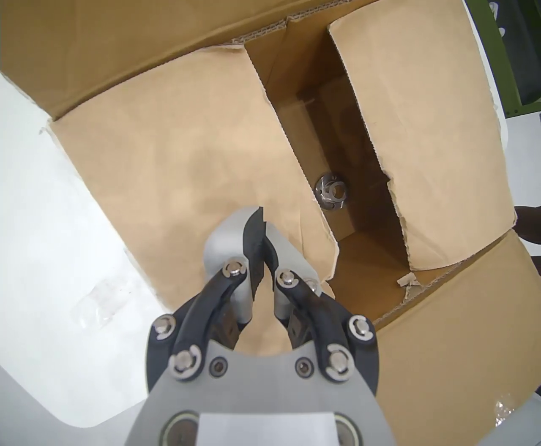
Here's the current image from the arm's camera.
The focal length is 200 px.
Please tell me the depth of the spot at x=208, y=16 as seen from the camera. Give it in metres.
Approx. 0.102 metres.
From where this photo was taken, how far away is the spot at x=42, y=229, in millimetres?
Approx. 246 millimetres.
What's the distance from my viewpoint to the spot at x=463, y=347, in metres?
Approx. 0.155 metres.
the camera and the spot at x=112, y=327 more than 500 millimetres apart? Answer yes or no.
No.
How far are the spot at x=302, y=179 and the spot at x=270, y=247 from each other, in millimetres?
Approx. 49 millimetres.
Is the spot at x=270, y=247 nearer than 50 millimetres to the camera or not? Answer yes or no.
No.
